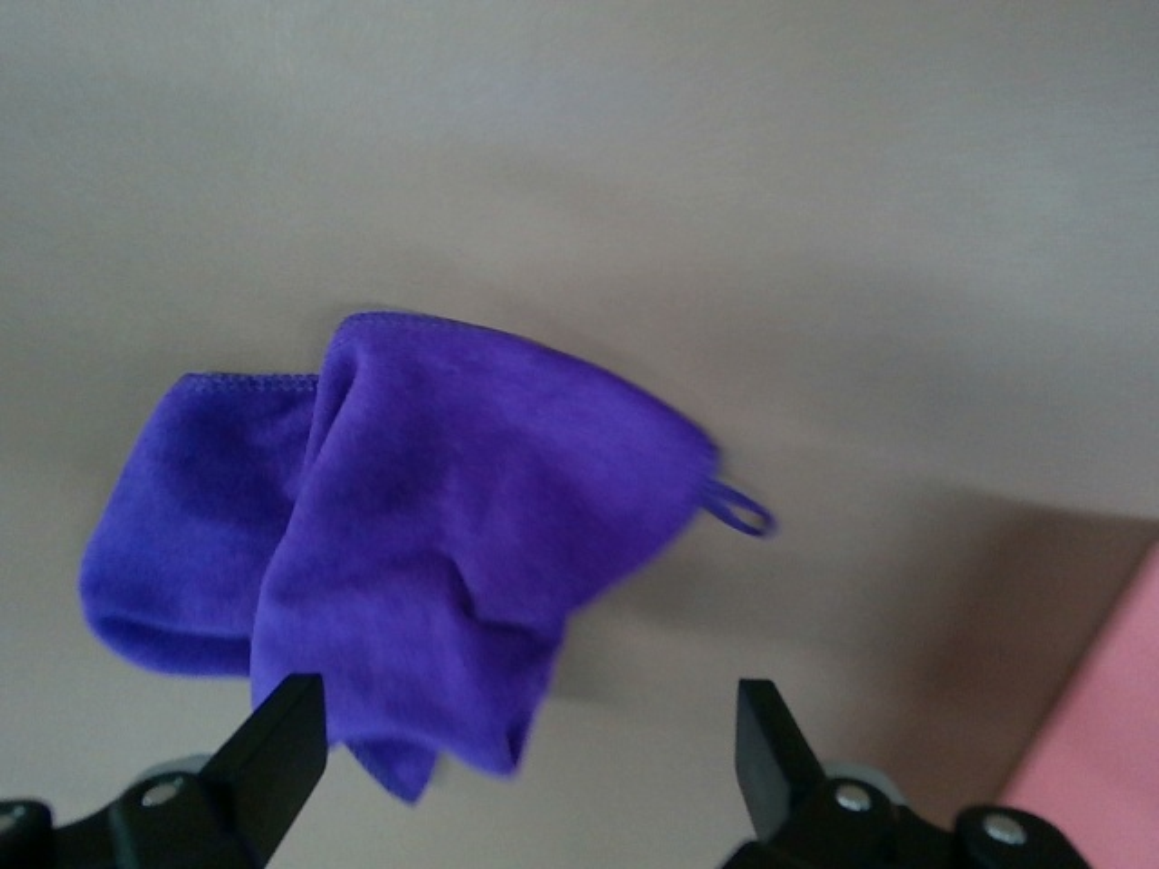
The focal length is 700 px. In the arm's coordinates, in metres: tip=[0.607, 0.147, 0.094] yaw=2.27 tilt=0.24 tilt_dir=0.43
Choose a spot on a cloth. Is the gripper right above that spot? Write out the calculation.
Cloth: at (392, 524)
Going straight down, the gripper lands at: (565, 528)
Error right in the picture ≈ -0.058 m
Error up in the picture ≈ 0.004 m
Picture right, in the arm's axes = (cos(yaw), sin(yaw)) = (cos(2.27), sin(2.27)) = (-0.644, 0.765)
Picture up, in the arm's axes = (-sin(yaw), cos(yaw)) = (-0.765, -0.644)
Move = error right × picture right + error up × picture up = -0.058 × (-0.644, 0.765) + 0.004 × (-0.765, -0.644) = (0.034, -0.047) m
Target = tip + move = (0.607, 0.147) + (0.034, -0.047) = (0.641, 0.100) m
Distance to move = √(0.034² + (-0.047)²) = 0.058 m
Lined up (within 0.02 m)? 0.058 ≥ 0.02, so no
